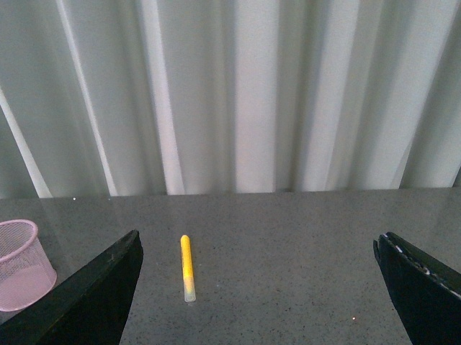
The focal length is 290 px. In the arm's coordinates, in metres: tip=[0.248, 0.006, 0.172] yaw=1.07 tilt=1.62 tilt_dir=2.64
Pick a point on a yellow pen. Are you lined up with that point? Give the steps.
Yellow pen: pixel (188, 272)
Going straight down, the gripper lands: below the image
Offset right in the image: about -0.083 m
Offset up in the image: about 0.252 m
Image right, in the arm's axes = (cos(yaw), sin(yaw)) = (cos(1.07), sin(1.07)) = (0.480, 0.877)
Image up, in the arm's axes = (-sin(yaw), cos(yaw)) = (-0.877, 0.480)
Move = offset right * image right + offset up * image up = -0.083 * (0.480, 0.877) + 0.252 * (-0.877, 0.480) = (-0.261, 0.048) m
New position = tip + move = (0.248, 0.006) + (-0.261, 0.048) = (-0.013, 0.054) m
Distance to move = sqrt((-0.261)^2 + 0.048^2) = 0.265 m
Lined up (within 0.02 m)? 0.265 >= 0.02, so no
